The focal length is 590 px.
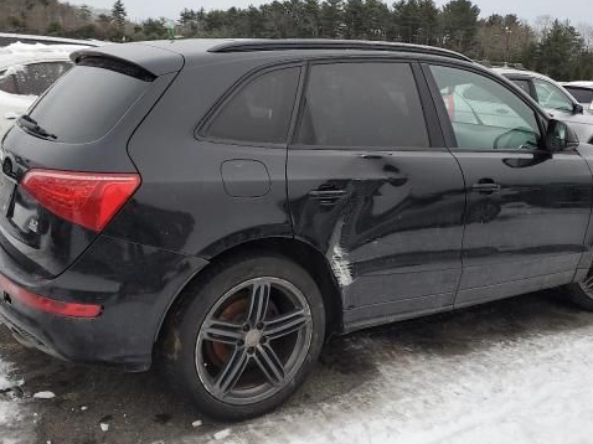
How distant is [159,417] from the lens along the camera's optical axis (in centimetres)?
288

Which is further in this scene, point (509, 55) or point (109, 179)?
point (509, 55)

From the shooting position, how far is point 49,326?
2485mm

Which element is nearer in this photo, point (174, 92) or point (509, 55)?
point (174, 92)

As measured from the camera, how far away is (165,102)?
258cm

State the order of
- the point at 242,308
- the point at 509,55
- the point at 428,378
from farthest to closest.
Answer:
1. the point at 509,55
2. the point at 428,378
3. the point at 242,308

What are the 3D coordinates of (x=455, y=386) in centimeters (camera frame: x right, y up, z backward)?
(88, -91, -325)

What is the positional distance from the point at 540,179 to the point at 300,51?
5.62ft

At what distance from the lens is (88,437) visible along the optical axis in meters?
2.71

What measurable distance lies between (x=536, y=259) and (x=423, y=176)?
1.18 metres

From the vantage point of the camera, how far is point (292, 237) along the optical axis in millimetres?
2751

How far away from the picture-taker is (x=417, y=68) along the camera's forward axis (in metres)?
3.32

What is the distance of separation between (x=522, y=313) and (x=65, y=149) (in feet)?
11.0

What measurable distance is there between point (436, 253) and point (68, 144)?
6.37 ft

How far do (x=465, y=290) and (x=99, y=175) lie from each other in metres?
2.19

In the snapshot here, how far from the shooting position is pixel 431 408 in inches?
119

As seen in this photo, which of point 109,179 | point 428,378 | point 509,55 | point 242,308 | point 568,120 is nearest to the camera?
point 109,179

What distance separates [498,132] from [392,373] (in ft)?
5.38

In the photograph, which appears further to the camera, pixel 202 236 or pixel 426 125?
pixel 426 125

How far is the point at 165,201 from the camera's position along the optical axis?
2.45m

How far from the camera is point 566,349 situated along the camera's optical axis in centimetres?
373

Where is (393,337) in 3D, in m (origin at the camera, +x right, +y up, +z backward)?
(0.63, -0.75, -3.81)

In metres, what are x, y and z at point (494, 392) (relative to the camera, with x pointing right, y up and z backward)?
(1.08, -0.93, -3.19)
